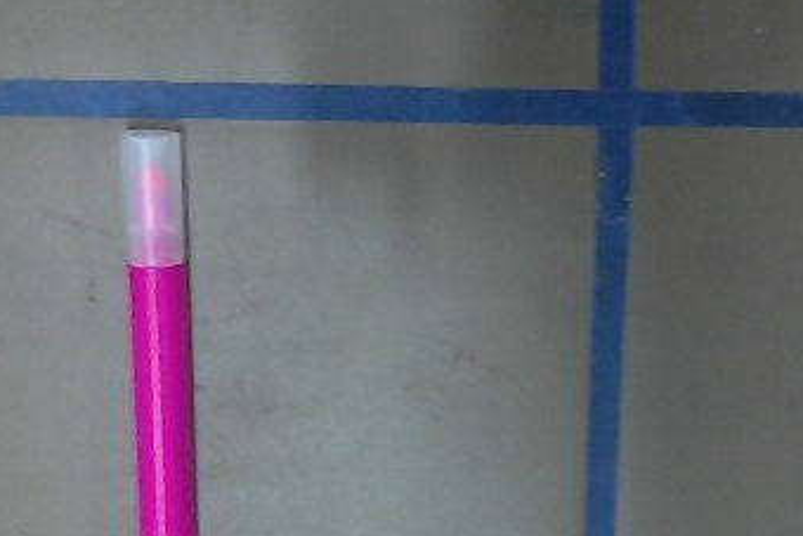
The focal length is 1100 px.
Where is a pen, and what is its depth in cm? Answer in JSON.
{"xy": [147, 149], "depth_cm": 29.3}
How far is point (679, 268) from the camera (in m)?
0.32
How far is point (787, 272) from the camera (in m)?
0.32
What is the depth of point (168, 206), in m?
0.30
